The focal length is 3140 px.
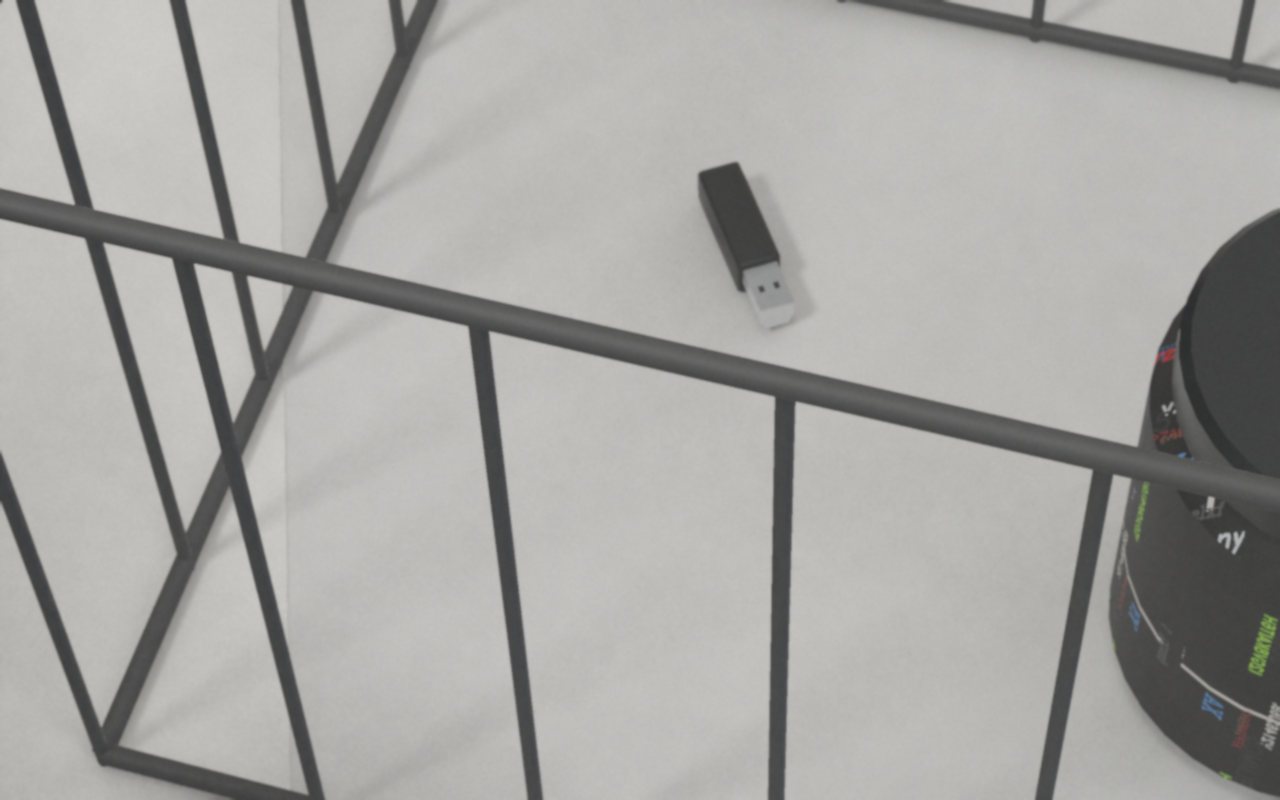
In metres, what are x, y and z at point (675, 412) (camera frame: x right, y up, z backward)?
(0.008, -0.003, -0.690)

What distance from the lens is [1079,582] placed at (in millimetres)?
476

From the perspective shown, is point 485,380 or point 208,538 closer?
point 485,380

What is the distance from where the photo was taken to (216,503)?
2.211 ft

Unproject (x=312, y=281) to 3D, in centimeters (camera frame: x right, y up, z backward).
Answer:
(-4.9, 1.8, -46.8)

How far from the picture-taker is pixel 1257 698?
1.969ft

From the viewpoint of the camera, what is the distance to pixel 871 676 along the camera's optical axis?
652mm

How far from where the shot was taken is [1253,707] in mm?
604

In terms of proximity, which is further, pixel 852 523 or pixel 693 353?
pixel 852 523

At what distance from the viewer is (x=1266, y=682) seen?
0.59 meters

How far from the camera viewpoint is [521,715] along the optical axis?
569mm

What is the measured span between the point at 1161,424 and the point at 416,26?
0.787ft

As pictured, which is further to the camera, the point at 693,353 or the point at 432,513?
the point at 432,513

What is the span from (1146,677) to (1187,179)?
143mm

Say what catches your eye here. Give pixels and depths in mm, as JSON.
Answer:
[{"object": "plug", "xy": [745, 241], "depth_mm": 701}]

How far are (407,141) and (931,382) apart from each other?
0.452 feet

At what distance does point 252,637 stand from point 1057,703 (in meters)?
0.21

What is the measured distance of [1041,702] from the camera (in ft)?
2.13
